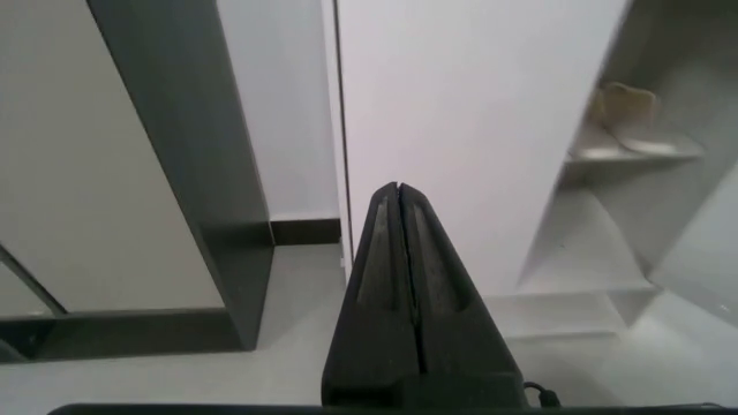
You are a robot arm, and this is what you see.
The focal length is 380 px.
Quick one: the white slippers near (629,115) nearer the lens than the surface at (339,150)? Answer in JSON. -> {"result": false}
